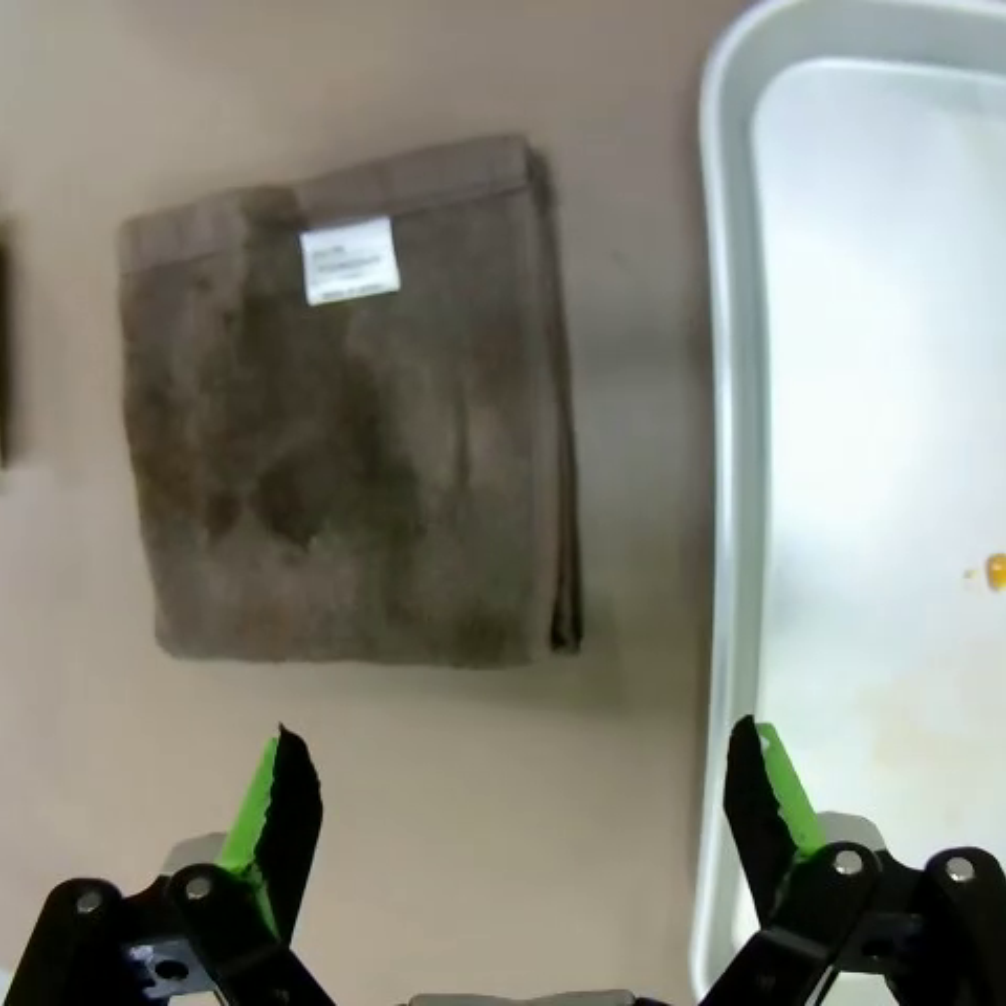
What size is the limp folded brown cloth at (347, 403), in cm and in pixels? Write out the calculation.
True span ≈ 15.9 cm
Opposite edges: (324, 177), (375, 660)
Span in pixels = √((375 − 324)² + (660 − 177)²) = 486 px
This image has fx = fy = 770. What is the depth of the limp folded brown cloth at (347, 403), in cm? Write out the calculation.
Distance = focal length × true span ÷ span in pixels = 770 × 15.9 ÷ 486 = 25.2 cm
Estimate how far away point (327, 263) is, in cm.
23.1
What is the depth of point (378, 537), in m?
0.245
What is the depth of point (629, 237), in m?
0.222
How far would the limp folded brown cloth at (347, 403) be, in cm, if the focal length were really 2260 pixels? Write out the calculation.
Distance = focal length × true span ÷ span in pixels = 2260 × 15.9 ÷ 486 = 73.9 cm
